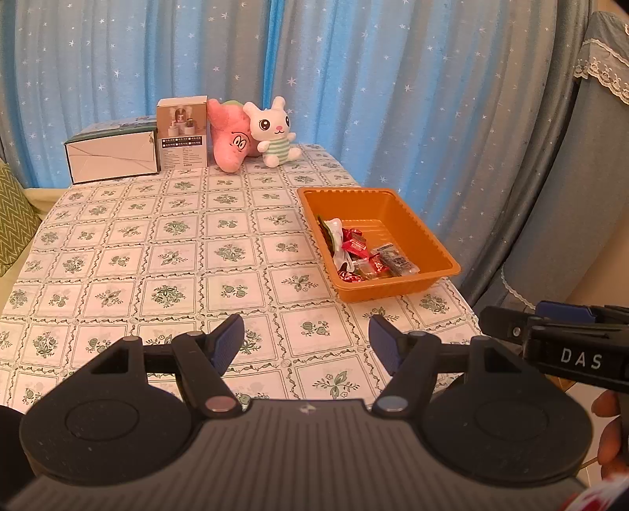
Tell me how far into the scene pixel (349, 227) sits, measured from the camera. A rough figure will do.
58 cm
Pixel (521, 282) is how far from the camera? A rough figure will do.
103 cm
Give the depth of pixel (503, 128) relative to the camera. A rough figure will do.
91 cm
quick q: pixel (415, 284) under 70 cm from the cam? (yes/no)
Yes
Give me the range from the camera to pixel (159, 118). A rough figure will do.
62 cm
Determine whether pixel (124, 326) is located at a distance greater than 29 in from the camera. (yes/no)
No
